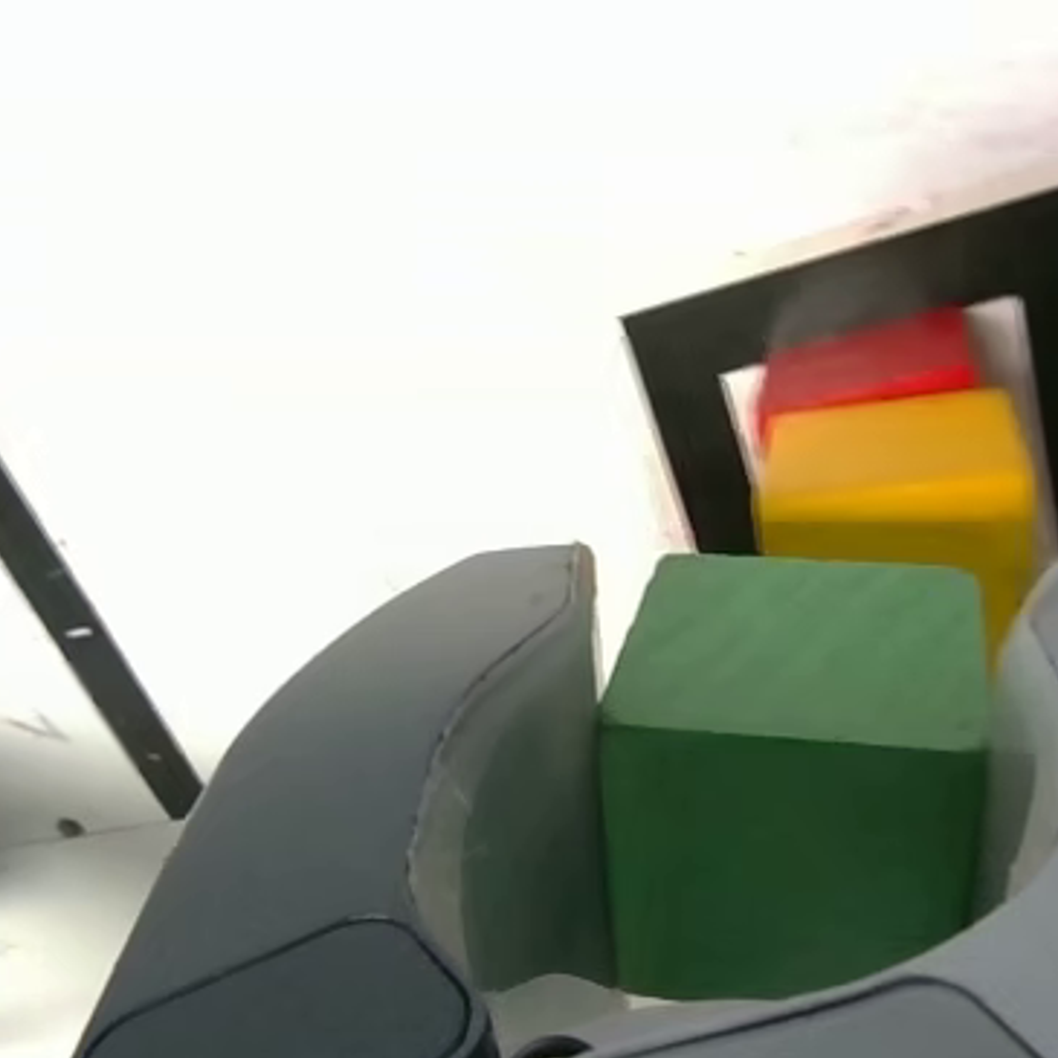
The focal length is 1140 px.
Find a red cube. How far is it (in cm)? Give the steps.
Position in the image: (868, 360)
Endpoints: (756, 398), (973, 344)
Span in the image = √((973 − 756)² + (398 − 344)²) = 224 px
True span ≈ 4.1 cm
Depth = focal length × true span ÷ span in the image = 1140 × 4.1 ÷ 224 = 20.9 cm
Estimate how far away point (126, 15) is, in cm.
23.1
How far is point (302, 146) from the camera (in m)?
0.237
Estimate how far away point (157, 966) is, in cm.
7.3
